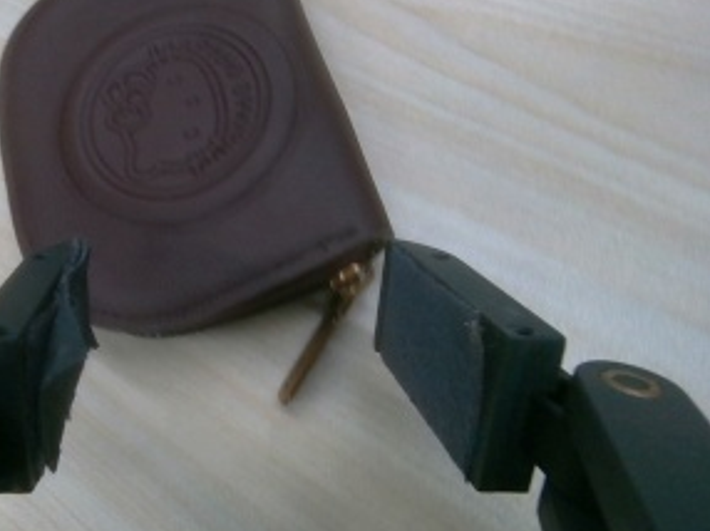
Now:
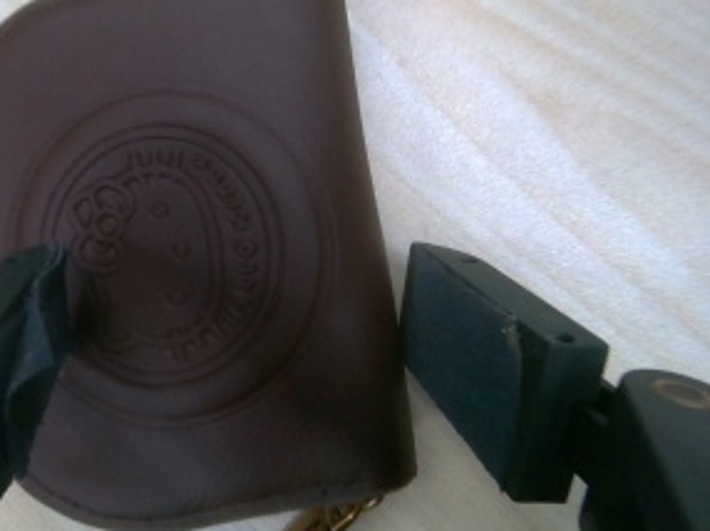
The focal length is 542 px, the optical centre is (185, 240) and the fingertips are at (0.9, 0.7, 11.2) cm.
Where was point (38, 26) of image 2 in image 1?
out of view
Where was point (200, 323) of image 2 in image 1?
[211, 146]
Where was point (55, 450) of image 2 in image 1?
[104, 269]
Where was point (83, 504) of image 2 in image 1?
[124, 314]
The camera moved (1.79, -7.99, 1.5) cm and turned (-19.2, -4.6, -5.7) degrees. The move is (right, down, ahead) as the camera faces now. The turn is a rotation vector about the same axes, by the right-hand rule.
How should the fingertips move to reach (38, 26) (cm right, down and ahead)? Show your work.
Same point in image 1: out of view, so can't triangulate
Depth by eye ≈ 12.1 cm
Right of the camera = (x - centre x) × depth / focal length = (38 - 185) × 12.1 / 542 = -3.3 cm
Down from the camera = (y - centre y) × depth / focal length = (26 - 240) × 12.1 / 542 = -4.8 cm
From the fingertips = (right, down, depth) - fingertips = (-3.3, -4.8, 12.1) - (0.9, 0.7, 11.2) = (-4.2, -5.5, 0.9) cm
Between the fingers? no
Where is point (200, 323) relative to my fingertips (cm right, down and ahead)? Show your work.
Same point in image 1: (211, 146)
Lens distortion: small
With the camera's turn undone = (211, 146) rotated by (19.2, 4.6, 5.7) degrees = (282, -56)
Shift in y = -56 - 323 = -379 px
Pixels from centre = -56 - 240 = -296 px
Depth = (focal length × move down - pixels from centre × move ahead) / shift = (542 × (-7.99) - (-296) × 1.5) / (-379) = (-4330.58 - (-444)) / (-379) = -3886.58 / (-379) = 10.3 cm
Right of the camera = (x - centre x) × depth / focal length = (200 - 185) × 10.3 / 542 = 0.3 cm
Down from the camera = (y - centre y) × depth / focal length = (323 - 240) × 10.3 / 542 = 1.6 cm
From the fingertips = (right, down, depth) - fingertips = (0.3, 1.6, 10.3) - (0.9, 0.7, 11.2) = (-0.6, 0.9, -0.9) cm
Between the fingers? yes
